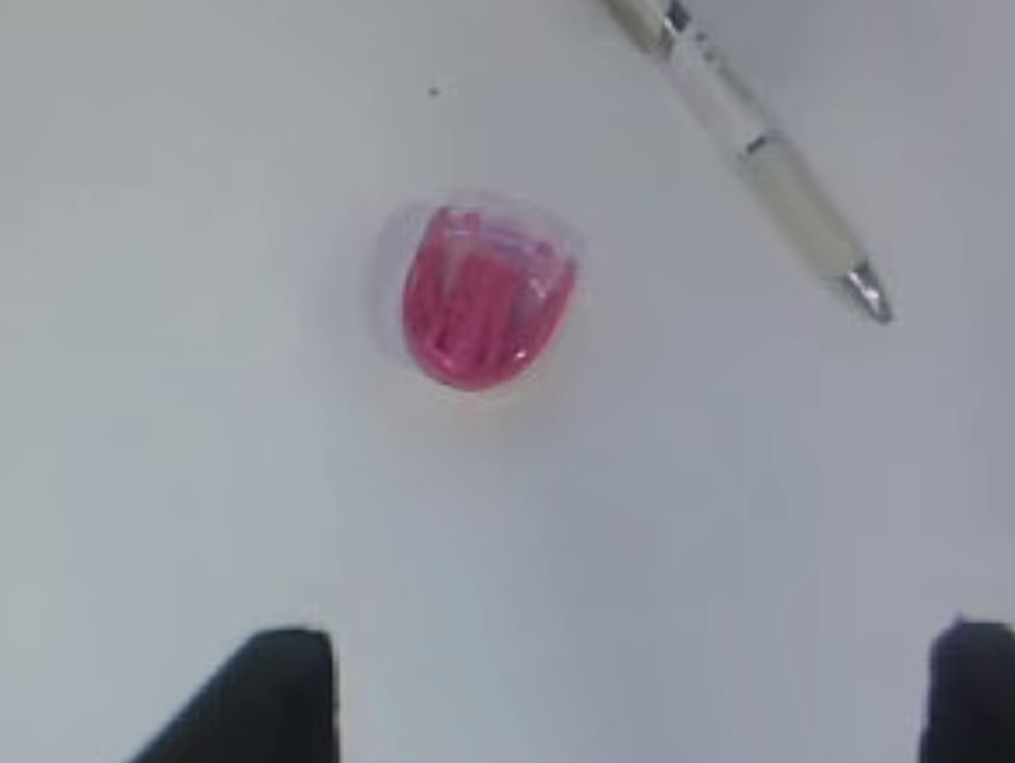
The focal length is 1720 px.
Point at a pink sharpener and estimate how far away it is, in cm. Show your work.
Position in the image: (481, 292)
Edges: (403, 274), (564, 322)
Apparent span = √((564 - 403)² + (322 - 274)²) = 168 px
Physical span ≈ 4.0 cm
Distance from the camera = focal length · physical span / apparent span = 1720 · 4.0 / 168 = 41.0 cm
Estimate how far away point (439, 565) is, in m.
0.405
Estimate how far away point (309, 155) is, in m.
0.414
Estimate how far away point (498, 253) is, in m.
0.405
